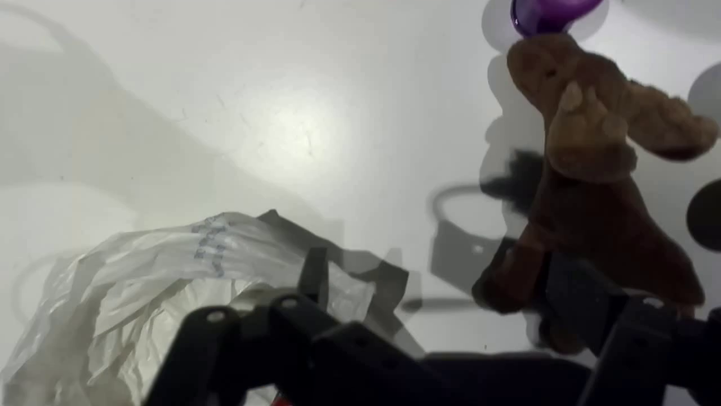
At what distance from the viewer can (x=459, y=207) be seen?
0.322m

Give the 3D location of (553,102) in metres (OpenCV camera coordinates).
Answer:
(0.114, -0.062, 0.246)

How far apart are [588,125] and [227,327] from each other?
212 millimetres

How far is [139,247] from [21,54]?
21.6 cm

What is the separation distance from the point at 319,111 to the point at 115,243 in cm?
17.6

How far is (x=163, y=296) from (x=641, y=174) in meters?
0.383

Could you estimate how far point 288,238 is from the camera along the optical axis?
0.331 meters

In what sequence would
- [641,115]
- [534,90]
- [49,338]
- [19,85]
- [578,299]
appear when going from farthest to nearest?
[19,85] → [49,338] → [534,90] → [641,115] → [578,299]

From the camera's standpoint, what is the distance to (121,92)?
0.345m

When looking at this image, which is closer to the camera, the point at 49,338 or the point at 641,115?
the point at 641,115

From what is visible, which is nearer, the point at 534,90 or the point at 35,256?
the point at 534,90

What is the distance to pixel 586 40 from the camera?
0.968 ft

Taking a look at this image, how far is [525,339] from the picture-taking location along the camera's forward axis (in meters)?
0.328

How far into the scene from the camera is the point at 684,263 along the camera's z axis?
227 millimetres

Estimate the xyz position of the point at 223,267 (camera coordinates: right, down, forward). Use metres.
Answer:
(-0.092, 0.041, 0.274)

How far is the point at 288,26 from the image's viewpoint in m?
0.322

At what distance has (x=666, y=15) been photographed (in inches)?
11.27
